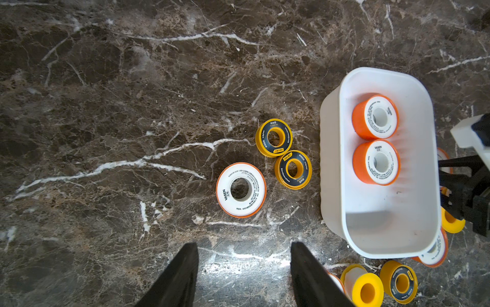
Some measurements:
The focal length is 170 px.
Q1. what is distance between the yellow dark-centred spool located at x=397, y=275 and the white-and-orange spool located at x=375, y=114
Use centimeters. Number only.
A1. 25.3

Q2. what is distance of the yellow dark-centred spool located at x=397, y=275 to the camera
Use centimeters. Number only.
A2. 28.1

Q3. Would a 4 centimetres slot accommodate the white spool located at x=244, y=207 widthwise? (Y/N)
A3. N.

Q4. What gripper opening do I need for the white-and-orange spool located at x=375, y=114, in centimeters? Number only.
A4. 7.8

